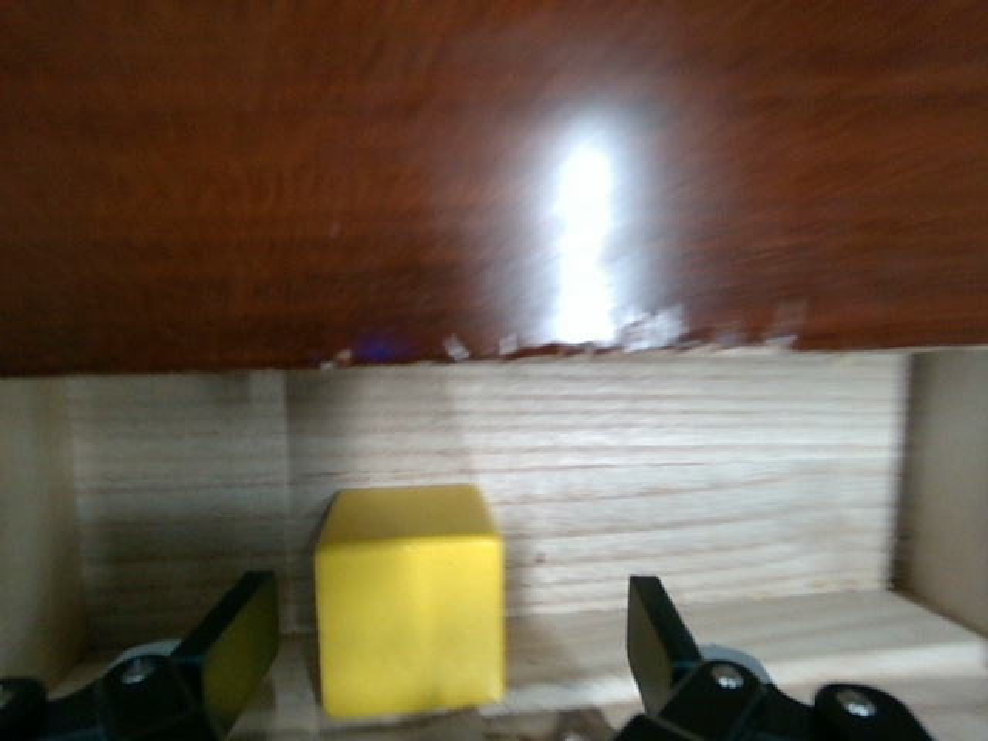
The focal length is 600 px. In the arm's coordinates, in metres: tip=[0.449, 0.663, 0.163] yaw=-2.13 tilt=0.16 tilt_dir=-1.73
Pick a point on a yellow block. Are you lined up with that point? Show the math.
Yellow block: pixel (411, 601)
Where the gripper would land: (458, 590)
Gap right in the image ≈ -0.013 m
Gap up in the image ≈ 0.002 m
Image right, in the arm's axes = (cos(yaw), sin(yaw)) = (cos(-2.13), sin(-2.13)) = (-0.531, -0.848)
Image up, in the arm's axes = (-sin(yaw), cos(yaw)) = (0.848, -0.531)
Move = gap right × image right + gap up × image up = -0.013 × (-0.531, -0.848) + 0.002 × (0.848, -0.531) = (0.009, 0.010) m
Target = tip + move = (0.449, 0.663) + (0.009, 0.010) = (0.458, 0.673) m
Length of the move = √(0.009² + 0.010²) = 0.013 m
Lined up (within 0.02 m)? 0.013 < 0.02, so yes
